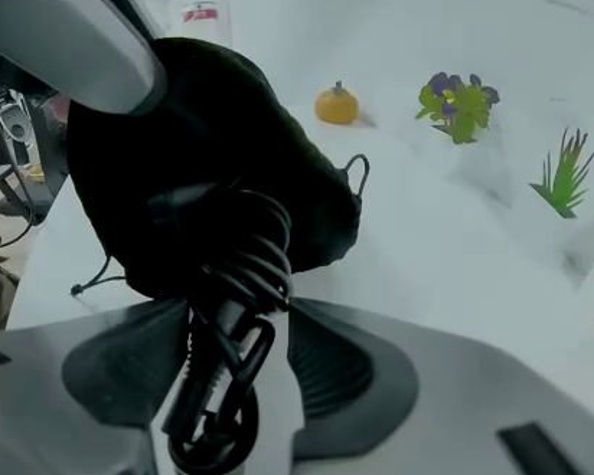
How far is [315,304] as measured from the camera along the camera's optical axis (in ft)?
0.306

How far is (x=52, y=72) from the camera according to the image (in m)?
0.029

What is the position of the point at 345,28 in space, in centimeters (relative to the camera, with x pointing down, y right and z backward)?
(-49.5, 15.7, -39.5)

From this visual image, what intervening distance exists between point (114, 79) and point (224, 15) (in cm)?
139.4

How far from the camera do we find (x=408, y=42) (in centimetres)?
31.4

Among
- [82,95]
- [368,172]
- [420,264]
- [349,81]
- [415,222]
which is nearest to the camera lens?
[82,95]

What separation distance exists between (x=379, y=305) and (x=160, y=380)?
0.502ft

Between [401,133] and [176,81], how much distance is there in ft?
1.568

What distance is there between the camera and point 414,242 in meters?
0.226

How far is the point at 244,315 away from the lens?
0.287 ft

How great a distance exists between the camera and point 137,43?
4.4cm

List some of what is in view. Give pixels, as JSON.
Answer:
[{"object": "coiled cord", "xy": [232, 363]}]

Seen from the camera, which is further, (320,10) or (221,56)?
(320,10)

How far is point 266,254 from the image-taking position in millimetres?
93

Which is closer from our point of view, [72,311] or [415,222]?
[72,311]

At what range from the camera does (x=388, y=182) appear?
0.994 feet

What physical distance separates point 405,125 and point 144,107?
487mm

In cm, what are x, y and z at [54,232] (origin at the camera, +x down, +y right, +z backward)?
(1.0, -24.1, -13.6)
